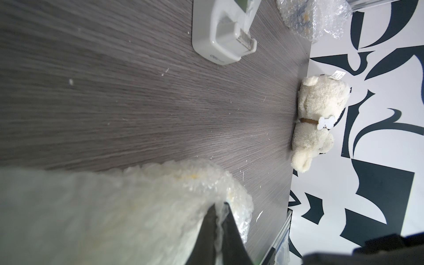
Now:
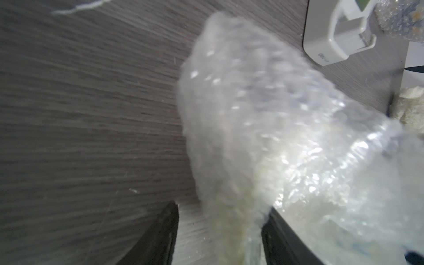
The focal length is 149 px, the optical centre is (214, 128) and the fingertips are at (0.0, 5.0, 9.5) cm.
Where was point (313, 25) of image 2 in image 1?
[198, 25]
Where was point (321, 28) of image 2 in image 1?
[204, 28]
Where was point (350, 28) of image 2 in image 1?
[228, 32]
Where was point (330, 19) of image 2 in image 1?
[211, 19]
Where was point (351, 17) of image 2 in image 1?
[234, 18]
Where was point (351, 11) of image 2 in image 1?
[234, 12]
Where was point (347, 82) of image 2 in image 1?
[255, 77]
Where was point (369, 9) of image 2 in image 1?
[253, 11]
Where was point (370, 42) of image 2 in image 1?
[252, 47]
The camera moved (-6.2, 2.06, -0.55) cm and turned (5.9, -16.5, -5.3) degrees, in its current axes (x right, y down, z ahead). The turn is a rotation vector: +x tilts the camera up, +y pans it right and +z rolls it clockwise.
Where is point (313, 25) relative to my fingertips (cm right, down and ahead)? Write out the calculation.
Match in image 1: (198, 25)
Lens distortion: small
Corrected for the turn = (198, 25) rotated by (-5.9, 16.5, 5.3) degrees = (249, 46)
Disparity in x = 249 − 313 = -64 px
Pixels from centre = 249 − 214 = 35 px
Depth = (focal length × move right − pixels from centre × move ahead) ÷ disparity = (149 × (-6.2) − 35 × (-0.55)) ÷ (-64) = (-923.8 − (-19.25)) ÷ (-64) = -904.55 ÷ (-64) = 14.1 cm
Right of the camera ≈ 9.4 cm
Down from the camera ≈ -9.2 cm
From the fingertips = (right, down, depth) − fingertips = (9.4, -9.2, 14.1) − (0.0, 5.0, 9.5) = (9.4, -14.2, 4.6) cm
Is that point where the fingertips would close? no
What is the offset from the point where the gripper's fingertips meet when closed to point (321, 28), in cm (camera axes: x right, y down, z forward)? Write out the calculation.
Match in image 1: (204, 28)
Lens distortion: small
Corrected for the turn = (204, 28) rotated by (-5.9, 16.5, 5.3) degrees = (255, 48)
Disparity in x = 255 − 321 = -66 px
Pixels from centre = 255 − 214 = 41 px
Depth = (focal length × move right − pixels from centre × move ahead) ÷ disparity = (149 × (-6.2) − 41 × (-0.55)) ÷ (-66) = (-923.8 − (-22.55)) ÷ (-66) = -901.25 ÷ (-66) = 13.7 cm
Right of the camera ≈ 9.9 cm
Down from the camera ≈ -8.7 cm
From the fingertips = (right, down, depth) − fingertips = (9.9, -8.7, 13.7) − (0.0, 5.0, 9.5) = (9.9, -13.7, 4.2) cm
Is that point where the fingertips would close? no
